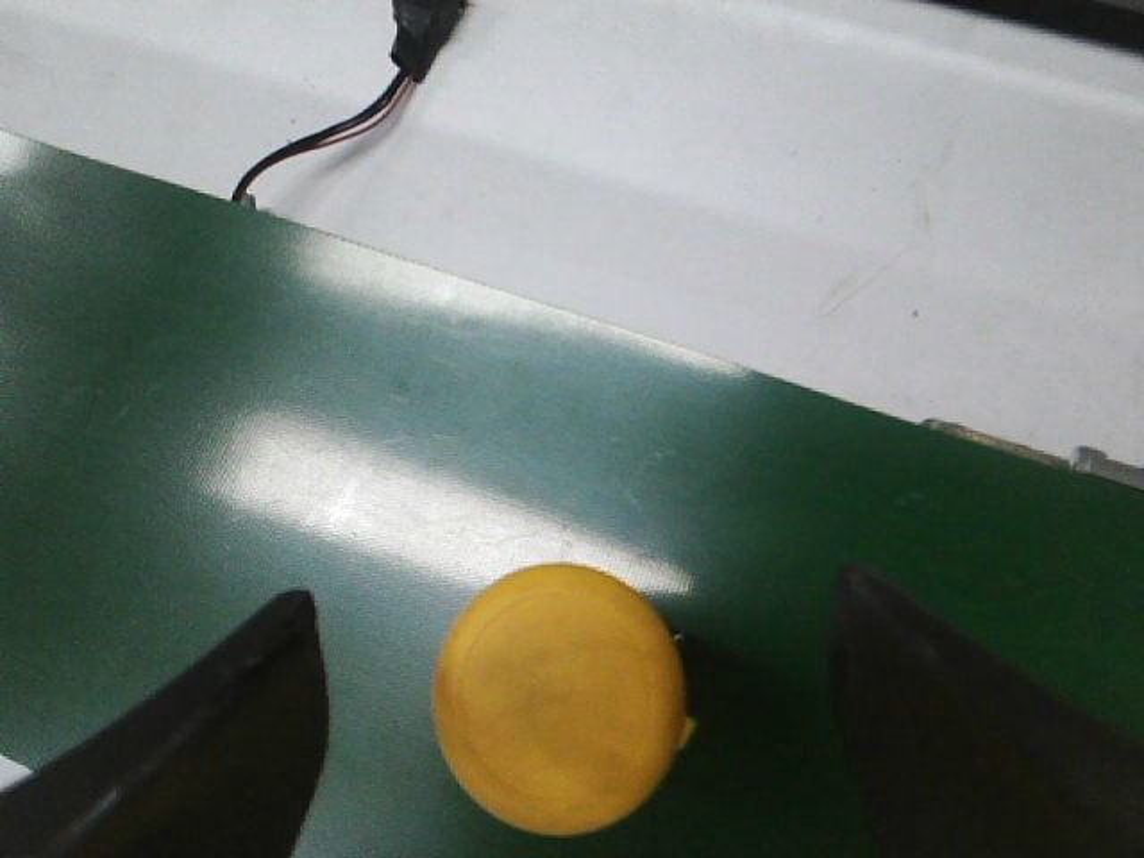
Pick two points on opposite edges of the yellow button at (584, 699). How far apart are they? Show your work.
Real size ≈ 3.7 cm
Edges: (435, 699), (683, 699)
Size in pixels = 683 - 435 = 248 px
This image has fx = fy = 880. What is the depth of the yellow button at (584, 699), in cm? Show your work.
Distance = focal length × real size / size in pixels = 880 × 3.7 / 248 = 13.1 cm
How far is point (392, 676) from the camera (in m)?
0.20
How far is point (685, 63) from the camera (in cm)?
32.0
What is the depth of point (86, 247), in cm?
23.8
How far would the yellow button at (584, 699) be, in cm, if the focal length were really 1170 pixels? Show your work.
Distance = focal length × real size / size in pixels = 1170 × 3.7 / 248 = 17.5 cm
